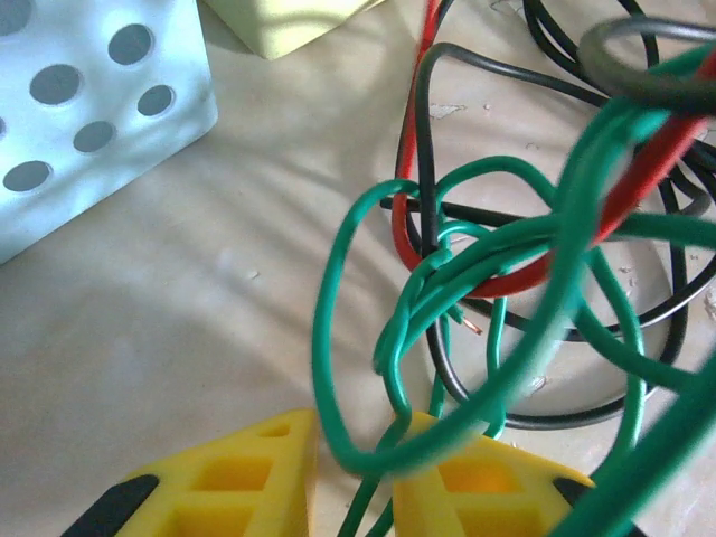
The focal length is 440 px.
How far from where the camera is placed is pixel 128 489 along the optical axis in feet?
0.200

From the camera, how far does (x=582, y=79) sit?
5.41 inches

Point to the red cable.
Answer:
(643, 179)

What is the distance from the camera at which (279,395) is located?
99mm

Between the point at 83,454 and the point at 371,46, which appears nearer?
the point at 83,454

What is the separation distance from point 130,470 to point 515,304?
9.7cm

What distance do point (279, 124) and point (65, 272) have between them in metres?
0.066

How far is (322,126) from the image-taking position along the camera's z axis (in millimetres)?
124

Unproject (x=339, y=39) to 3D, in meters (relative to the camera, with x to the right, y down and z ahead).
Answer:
(-0.003, -0.072, 0.135)

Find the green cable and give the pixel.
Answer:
(336,280)

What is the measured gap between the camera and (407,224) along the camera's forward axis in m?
0.107

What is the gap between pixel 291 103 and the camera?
0.411 feet

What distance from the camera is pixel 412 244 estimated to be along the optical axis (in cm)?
10.5

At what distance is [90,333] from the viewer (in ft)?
0.327

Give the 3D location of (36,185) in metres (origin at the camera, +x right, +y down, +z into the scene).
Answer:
(-0.064, -0.018, 0.088)

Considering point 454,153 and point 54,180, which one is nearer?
point 54,180

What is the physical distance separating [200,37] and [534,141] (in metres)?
0.094

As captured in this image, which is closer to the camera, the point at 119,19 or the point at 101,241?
the point at 119,19

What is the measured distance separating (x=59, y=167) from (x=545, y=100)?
132 millimetres
